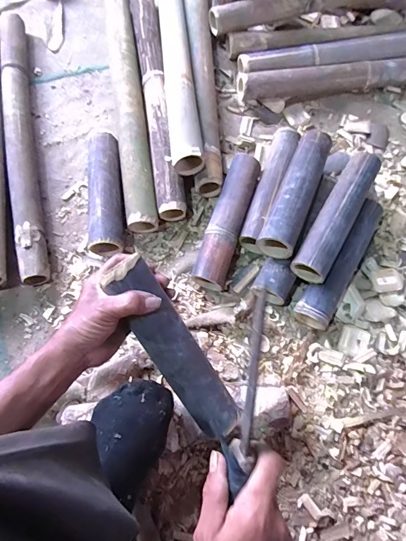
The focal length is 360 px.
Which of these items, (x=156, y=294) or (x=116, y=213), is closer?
(x=156, y=294)

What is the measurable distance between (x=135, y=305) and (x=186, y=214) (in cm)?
32.8

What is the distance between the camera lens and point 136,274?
426 mm

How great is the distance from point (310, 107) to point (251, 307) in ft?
1.632

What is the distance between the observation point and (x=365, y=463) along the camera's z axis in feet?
1.845

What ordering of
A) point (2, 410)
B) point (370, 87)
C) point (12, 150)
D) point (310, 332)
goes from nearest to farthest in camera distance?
1. point (2, 410)
2. point (310, 332)
3. point (12, 150)
4. point (370, 87)

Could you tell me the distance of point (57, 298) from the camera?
0.633 metres

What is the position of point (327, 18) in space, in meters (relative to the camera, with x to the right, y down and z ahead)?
(0.313, -0.634, 0.905)

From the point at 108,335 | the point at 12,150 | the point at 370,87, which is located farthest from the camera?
the point at 370,87

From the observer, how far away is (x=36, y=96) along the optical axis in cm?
78.9

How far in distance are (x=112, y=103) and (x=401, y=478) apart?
34.62 inches

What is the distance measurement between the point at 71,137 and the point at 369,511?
859 mm

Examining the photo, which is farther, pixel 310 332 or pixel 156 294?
pixel 310 332

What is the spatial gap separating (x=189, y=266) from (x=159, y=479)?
0.349m

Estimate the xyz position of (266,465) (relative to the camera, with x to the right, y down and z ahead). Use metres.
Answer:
(0.057, 0.175, 0.324)

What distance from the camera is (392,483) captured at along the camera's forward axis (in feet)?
1.792

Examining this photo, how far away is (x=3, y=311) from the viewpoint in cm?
62.5

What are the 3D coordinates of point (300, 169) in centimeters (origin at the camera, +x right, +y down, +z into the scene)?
(17.1, -17.8, 63.5)

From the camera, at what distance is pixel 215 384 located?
464 mm

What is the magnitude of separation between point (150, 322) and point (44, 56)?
2.487 ft

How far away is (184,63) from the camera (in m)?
0.731

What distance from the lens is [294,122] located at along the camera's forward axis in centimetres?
78.7

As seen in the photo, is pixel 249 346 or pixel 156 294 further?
pixel 249 346
